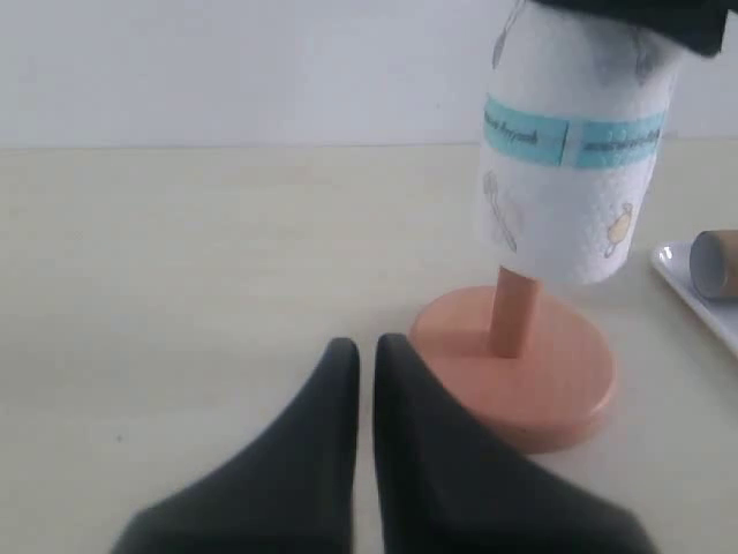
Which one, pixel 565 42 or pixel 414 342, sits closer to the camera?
pixel 565 42

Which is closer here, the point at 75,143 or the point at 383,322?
the point at 383,322

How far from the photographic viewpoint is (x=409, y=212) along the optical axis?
1.790 ft

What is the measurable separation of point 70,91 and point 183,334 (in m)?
0.40

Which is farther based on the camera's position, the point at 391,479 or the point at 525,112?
the point at 525,112

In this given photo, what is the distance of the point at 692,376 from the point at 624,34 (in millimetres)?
250

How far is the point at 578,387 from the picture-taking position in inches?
12.79

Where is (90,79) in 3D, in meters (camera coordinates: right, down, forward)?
(-0.307, -0.191, 0.637)

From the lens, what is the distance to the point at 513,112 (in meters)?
0.23

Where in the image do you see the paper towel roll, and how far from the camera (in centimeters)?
(571,196), 24.0 centimeters

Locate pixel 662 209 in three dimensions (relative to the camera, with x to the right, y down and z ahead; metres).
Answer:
(0.278, -0.039, 0.540)

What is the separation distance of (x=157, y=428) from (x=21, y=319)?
16.6 centimetres

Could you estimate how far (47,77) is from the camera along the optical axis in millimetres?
637

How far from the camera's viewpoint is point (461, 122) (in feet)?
2.19

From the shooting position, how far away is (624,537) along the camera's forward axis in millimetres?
52

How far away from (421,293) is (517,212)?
190mm

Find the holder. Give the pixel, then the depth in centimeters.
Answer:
(542, 387), 32.5 centimeters

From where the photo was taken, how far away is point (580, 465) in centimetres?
30.8

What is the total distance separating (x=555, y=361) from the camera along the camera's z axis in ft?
1.12
